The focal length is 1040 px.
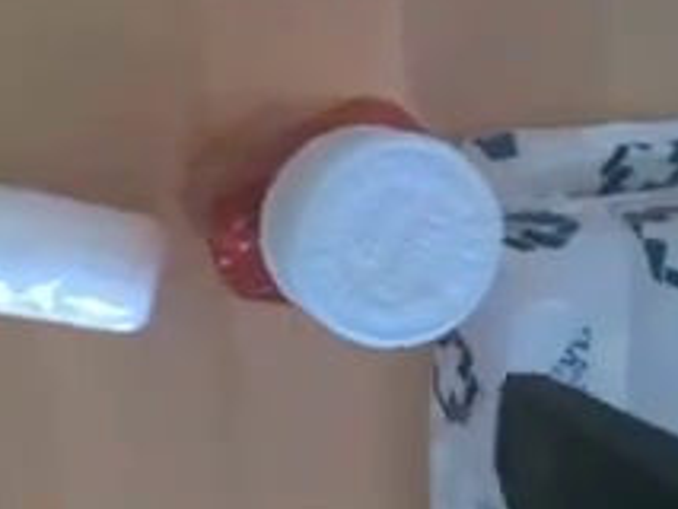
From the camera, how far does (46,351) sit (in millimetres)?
228

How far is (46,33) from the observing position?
0.22m

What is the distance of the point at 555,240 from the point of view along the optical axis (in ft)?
0.72

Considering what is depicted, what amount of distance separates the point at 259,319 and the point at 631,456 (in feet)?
0.52

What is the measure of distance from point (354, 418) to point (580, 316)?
0.200 ft

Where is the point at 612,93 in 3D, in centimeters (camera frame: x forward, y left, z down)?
(25.8, -6.1, -3.7)

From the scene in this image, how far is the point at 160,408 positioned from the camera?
0.778ft

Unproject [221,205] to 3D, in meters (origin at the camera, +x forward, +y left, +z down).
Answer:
(0.233, 0.027, -0.011)

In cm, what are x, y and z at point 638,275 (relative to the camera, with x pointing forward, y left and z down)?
(22.0, -5.7, 0.4)

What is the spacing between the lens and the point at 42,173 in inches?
8.75

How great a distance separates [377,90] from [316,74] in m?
0.01

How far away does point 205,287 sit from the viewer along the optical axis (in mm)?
236

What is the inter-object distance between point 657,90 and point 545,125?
28 millimetres

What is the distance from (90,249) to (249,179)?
0.04 metres

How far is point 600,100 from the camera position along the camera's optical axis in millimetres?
257

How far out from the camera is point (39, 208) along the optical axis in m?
0.21

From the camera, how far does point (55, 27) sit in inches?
8.59
